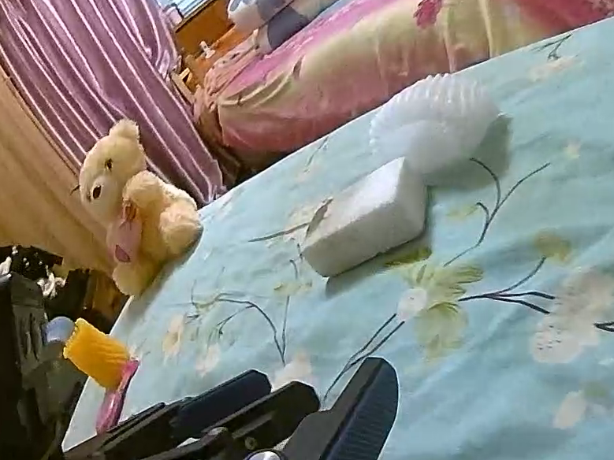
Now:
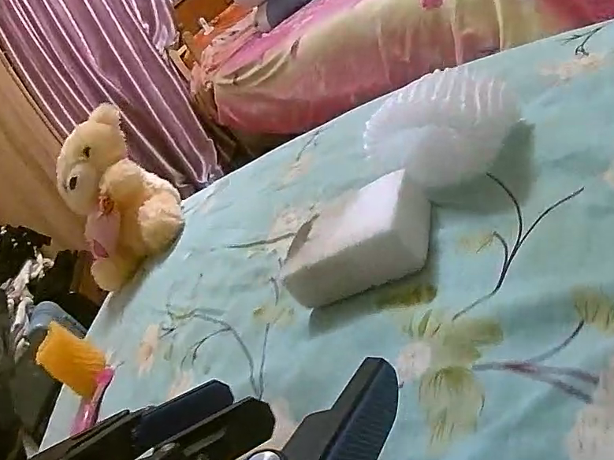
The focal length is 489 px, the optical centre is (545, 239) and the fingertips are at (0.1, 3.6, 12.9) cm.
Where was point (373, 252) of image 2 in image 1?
[380, 222]
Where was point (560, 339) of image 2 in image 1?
[527, 273]
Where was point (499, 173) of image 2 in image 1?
[482, 157]
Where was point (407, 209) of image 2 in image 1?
[406, 189]
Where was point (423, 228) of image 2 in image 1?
[420, 205]
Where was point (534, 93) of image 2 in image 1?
[512, 93]
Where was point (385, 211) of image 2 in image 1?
[389, 190]
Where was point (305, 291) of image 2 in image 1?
[322, 262]
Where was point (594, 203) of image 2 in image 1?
[557, 173]
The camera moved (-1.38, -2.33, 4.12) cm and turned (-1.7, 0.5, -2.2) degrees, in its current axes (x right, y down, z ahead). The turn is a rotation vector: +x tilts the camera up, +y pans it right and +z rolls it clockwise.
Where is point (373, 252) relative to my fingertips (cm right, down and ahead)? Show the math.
Same point in image 1: (380, 222)
Lens distortion: small
Without the rotation = (380, 222) rotated by (1.7, -0.5, 2.2) degrees = (376, 201)
Shift in y = 201 - 252 = -51 px
Pixels from centre = 201 - 239 = -38 px
Depth = (focal length · move down - pixels from centre · move ahead) / shift = (489 · (-2.33) - (-38) · 4.12) / (-51) = (-1139.37 - (-156.56)) / (-51) = -982.81 / (-51) = 19.3 cm
Right of the camera ≈ -7.1 cm
Down from the camera ≈ 0.5 cm
From the fingertips = (right, down, depth) - fingertips = (-7.1, 0.5, 19.3) - (0.1, 3.6, 12.9) = (-7.2, -3.1, 6.4) cm
Between the fingers? no
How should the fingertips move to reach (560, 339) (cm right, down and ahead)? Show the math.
Same point in image 1: (527, 273)
Lens distortion: small
Without the rotation = (527, 273) rotated by (1.7, -0.5, 2.2) degrees = (522, 258)
Shift in y = 258 - 339 = -81 px
Pixels from centre = 258 - 239 = 19 px
Depth = (focal length · move down - pixels from centre · move ahead) / shift = (489 · (-2.33) - 19 · 4.12) / (-81) = (-1139.37 - 78.28) / (-81) = -1217.65 / (-81) = 15.0 cm
Right of the camera = (x - centre x) · depth / focal length = (560 - 545) · 15.0 / 489 = 0.5 cm
Down from the camera = (y - centre y) · depth / focal length = (339 - 239) · 15.0 / 489 = 3.1 cm
From the fingertips = (right, down, depth) - fingertips = (0.5, 3.1, 15.0) - (0.1, 3.6, 12.9) = (0.4, -0.5, 2.1) cm
Between the fingers? no
